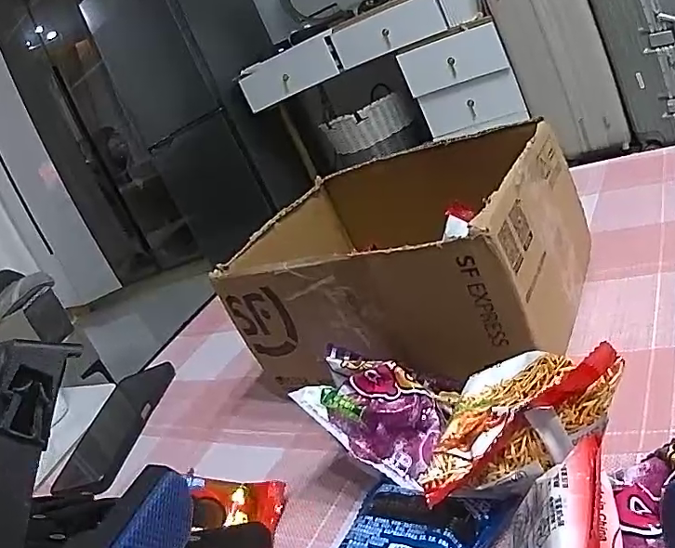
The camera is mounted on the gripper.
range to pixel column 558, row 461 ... 205 millimeters.
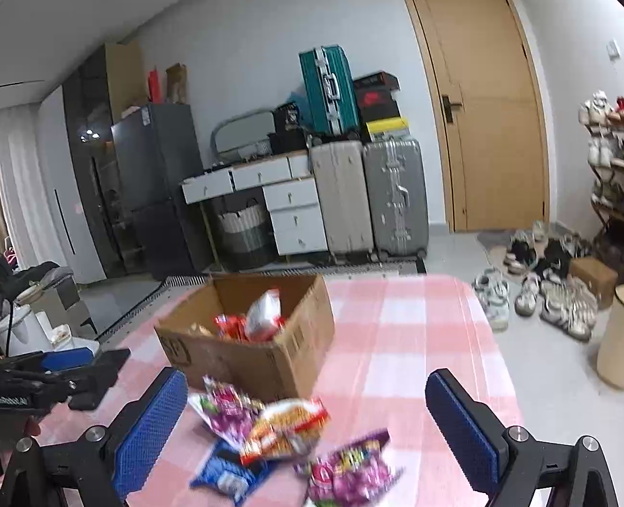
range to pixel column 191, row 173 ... 2459 millimeters.
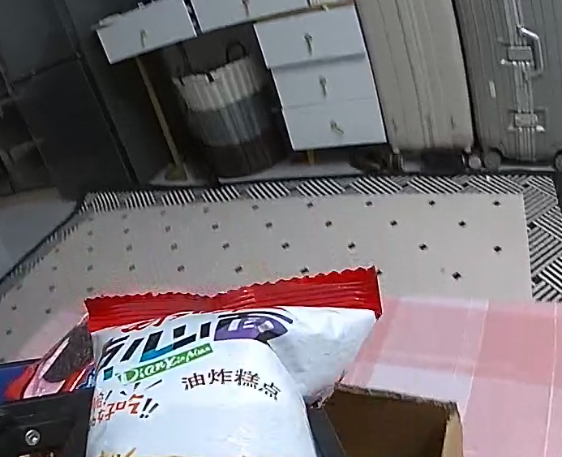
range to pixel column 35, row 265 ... 2018 millimeters.
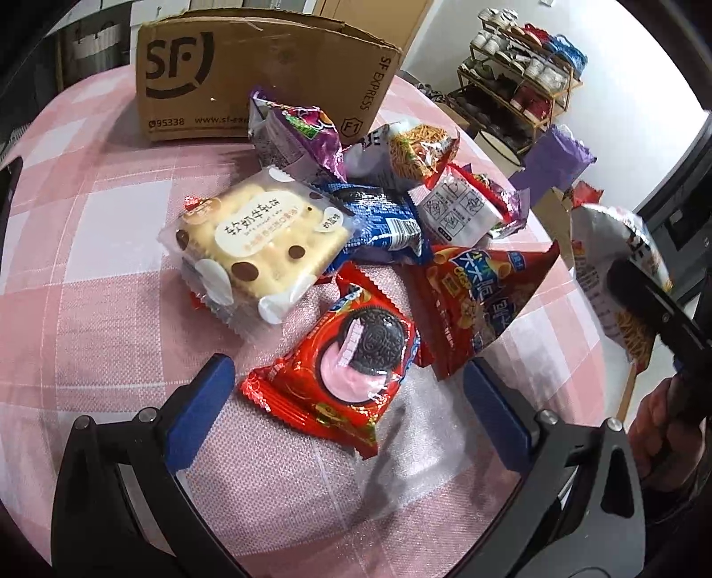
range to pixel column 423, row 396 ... 160 millimeters.
